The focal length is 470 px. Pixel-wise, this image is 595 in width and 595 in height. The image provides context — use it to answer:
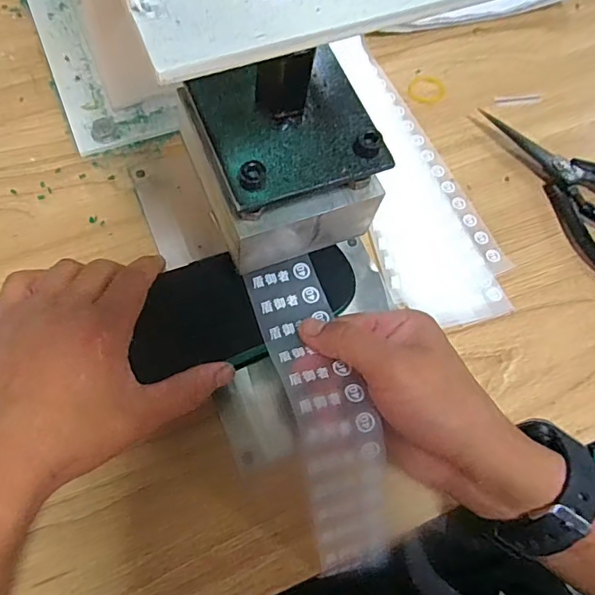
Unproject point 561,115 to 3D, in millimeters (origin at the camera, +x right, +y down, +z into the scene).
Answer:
(223, -155, 443)

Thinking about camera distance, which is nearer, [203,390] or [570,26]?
[203,390]

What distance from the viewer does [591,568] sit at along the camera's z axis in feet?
0.800

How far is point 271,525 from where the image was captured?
0.896 feet

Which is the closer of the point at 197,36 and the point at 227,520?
the point at 197,36

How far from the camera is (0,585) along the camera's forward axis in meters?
0.187

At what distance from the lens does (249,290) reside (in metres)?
0.274

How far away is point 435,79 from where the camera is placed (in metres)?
0.436

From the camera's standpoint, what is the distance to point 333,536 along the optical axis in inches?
10.30

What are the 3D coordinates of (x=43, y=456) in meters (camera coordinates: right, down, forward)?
(-0.113, 0.070, 0.193)

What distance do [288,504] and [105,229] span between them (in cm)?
22.8

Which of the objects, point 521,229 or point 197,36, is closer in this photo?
point 197,36

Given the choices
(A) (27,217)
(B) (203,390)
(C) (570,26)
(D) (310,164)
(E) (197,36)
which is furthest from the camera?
(C) (570,26)

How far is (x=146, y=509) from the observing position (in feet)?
0.871

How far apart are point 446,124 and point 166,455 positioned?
34.7 centimetres

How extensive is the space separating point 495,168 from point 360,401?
10.12 inches

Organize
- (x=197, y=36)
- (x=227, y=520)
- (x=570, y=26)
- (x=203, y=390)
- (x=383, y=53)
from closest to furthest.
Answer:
(x=197, y=36), (x=203, y=390), (x=227, y=520), (x=383, y=53), (x=570, y=26)

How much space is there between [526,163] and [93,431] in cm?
37.9

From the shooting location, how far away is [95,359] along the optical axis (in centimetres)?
20.9

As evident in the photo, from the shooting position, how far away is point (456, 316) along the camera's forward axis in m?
0.343

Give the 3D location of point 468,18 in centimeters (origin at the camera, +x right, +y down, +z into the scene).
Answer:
(15.4, -25.6, 47.1)

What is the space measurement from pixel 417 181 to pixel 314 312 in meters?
0.167

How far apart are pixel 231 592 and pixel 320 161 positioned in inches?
9.31
